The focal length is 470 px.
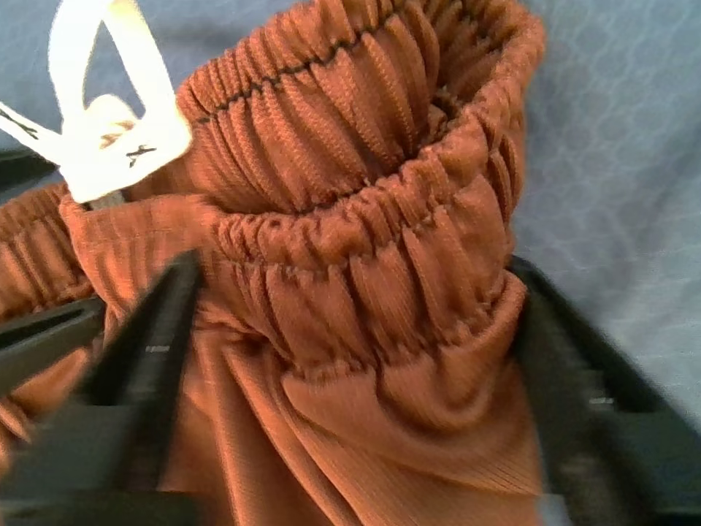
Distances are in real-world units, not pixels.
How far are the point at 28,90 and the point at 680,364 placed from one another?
0.253 m

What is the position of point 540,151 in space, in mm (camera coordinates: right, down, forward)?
(49, -29, 127)

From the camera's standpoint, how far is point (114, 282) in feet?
0.419

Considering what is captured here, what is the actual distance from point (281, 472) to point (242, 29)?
0.133 meters

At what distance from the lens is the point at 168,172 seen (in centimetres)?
11.8

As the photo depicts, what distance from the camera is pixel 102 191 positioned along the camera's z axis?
0.119 metres

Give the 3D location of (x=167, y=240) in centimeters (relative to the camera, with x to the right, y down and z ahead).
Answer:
(-4.7, -0.6, 11.8)

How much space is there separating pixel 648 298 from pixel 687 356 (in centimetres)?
1.7

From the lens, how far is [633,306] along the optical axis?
12.6 centimetres

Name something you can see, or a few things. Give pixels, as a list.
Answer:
- gathered waistband (367, 292)

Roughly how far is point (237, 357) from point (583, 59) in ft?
0.372

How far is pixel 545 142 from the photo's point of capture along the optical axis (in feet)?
0.415

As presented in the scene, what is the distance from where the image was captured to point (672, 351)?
4.91 inches

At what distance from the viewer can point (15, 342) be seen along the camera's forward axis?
132 mm

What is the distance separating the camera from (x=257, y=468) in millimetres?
119
